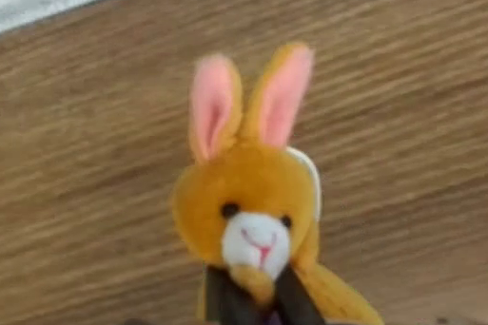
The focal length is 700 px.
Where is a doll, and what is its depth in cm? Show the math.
Position in the image: (244, 198)
Opposite edges: (177, 226), (318, 189)
Apparent size = sqrt((318 - 177)**2 + (226 - 189)**2) = 146 px
Actual size ~ 3.6 cm
Distance from the camera = focal length * actual size / apparent size = 700 * 3.6 / 146 = 17.3 cm
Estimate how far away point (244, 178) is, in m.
0.167
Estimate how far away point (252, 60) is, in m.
0.261
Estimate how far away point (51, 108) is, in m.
0.265
